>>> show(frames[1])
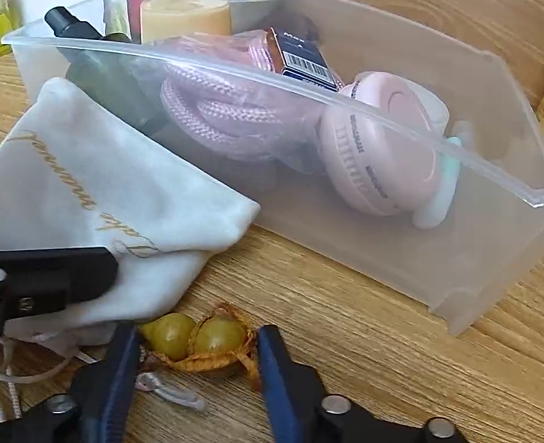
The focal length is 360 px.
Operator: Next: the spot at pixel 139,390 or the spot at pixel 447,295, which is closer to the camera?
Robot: spot at pixel 139,390
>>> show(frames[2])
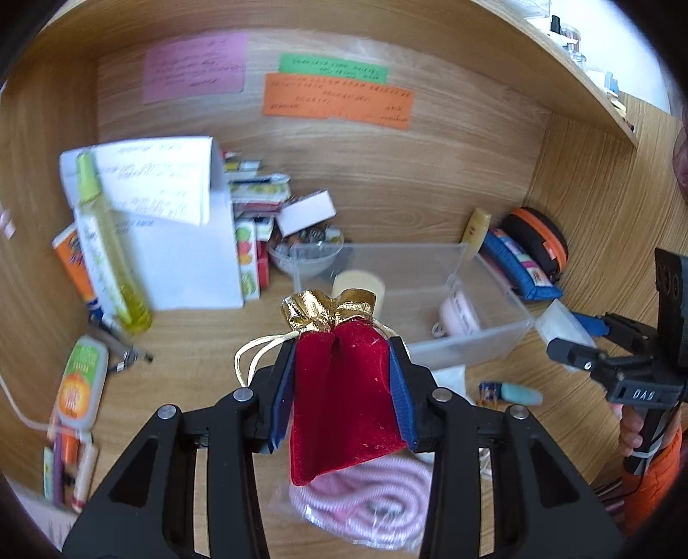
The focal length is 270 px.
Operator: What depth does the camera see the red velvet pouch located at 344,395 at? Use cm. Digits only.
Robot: 9.8
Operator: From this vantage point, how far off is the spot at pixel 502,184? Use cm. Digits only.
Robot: 43.4
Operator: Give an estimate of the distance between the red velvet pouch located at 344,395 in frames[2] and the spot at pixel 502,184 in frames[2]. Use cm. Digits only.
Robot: 51.5
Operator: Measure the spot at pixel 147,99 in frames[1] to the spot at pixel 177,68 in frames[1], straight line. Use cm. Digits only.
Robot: 2.5
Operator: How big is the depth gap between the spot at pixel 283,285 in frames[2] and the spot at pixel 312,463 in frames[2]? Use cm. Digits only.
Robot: 27.5
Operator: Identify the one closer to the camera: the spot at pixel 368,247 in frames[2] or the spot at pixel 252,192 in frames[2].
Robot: spot at pixel 252,192 in frames[2]
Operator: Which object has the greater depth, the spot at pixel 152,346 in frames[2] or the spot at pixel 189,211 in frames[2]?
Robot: spot at pixel 152,346 in frames[2]
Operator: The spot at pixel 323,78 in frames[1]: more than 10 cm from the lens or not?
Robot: yep
